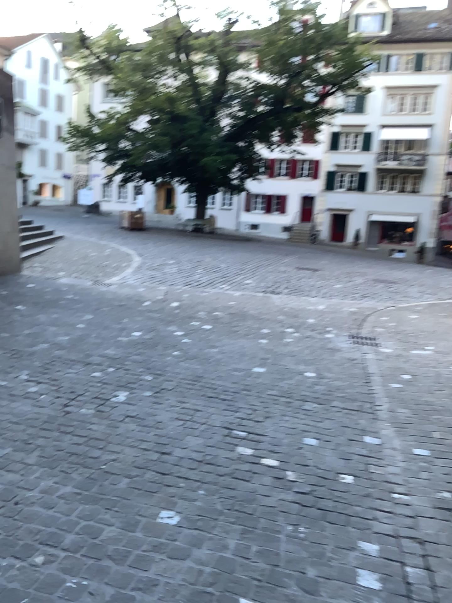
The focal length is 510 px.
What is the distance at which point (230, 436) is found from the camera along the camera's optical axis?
10.5 ft

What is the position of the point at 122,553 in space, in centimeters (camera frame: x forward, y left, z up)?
(202, 41, -103)

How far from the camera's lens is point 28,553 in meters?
1.97

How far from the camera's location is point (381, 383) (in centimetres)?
457

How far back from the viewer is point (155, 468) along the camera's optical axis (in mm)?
2699

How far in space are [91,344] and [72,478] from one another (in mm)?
2412

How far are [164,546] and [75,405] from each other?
159 centimetres

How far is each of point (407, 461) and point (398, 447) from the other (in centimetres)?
19

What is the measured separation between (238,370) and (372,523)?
2.21 m

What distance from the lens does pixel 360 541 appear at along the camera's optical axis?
2.27 m

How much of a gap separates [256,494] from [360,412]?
1.56m

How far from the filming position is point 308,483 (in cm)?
273

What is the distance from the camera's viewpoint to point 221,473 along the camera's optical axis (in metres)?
2.72

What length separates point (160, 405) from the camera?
3598mm

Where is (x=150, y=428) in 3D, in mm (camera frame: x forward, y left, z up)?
(3193, 470, -844)

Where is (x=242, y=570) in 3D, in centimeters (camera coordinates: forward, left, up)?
(197, -7, -107)

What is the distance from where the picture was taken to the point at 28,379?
3.88m
